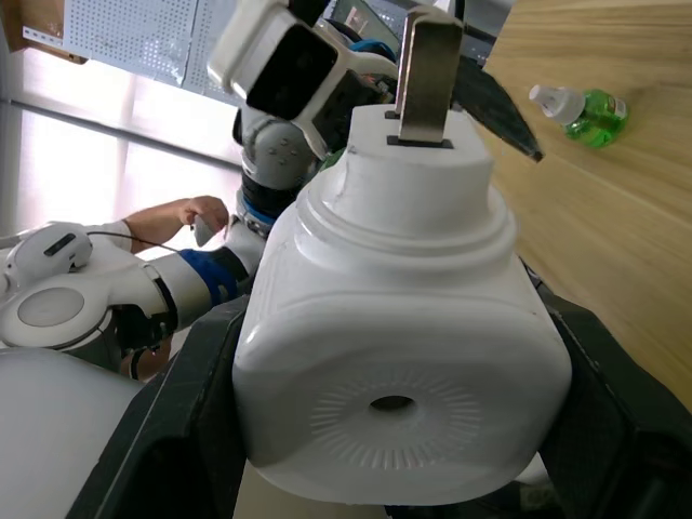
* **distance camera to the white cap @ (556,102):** 13.7 inches
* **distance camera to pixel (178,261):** 13.1 inches
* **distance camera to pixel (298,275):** 2.7 inches
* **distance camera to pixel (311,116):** 7.7 inches
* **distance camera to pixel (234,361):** 2.6 inches
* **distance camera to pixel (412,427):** 3.0 inches
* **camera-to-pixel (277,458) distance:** 3.1 inches
